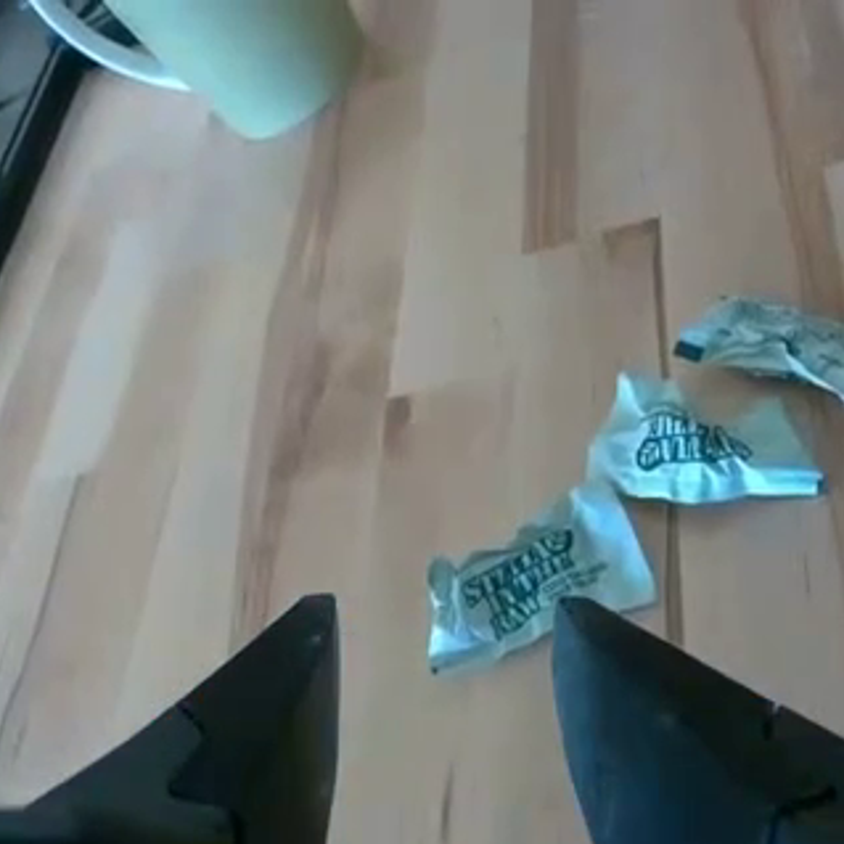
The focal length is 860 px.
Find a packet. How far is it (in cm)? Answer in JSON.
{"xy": [570, 554], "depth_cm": 21.0}
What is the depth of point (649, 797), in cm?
7.7
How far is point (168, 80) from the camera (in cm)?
39.3
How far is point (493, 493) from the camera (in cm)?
23.7
